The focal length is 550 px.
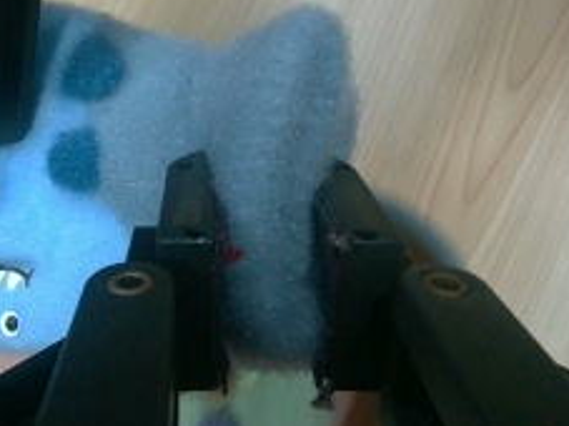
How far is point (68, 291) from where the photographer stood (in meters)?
0.099

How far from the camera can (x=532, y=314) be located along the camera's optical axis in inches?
8.25

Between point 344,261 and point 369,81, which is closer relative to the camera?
point 344,261

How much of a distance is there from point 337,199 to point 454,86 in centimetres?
17.0

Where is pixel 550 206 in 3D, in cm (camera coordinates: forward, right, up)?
(21.7, 9.7, 0.3)

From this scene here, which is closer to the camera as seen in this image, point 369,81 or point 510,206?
point 510,206

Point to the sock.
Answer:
(276,119)

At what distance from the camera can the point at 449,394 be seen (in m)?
0.061

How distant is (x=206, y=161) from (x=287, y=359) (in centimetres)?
3.5

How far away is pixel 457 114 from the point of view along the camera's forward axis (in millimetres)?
234

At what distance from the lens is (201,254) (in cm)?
7.3

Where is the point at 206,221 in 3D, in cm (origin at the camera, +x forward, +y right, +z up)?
(7.7, -1.1, -0.1)

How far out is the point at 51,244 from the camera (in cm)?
9.7

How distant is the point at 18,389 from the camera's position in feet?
0.199

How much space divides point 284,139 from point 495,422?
1.99 inches

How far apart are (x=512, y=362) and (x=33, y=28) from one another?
0.090 meters

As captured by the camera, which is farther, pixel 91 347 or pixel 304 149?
pixel 304 149

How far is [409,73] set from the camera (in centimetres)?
24.3
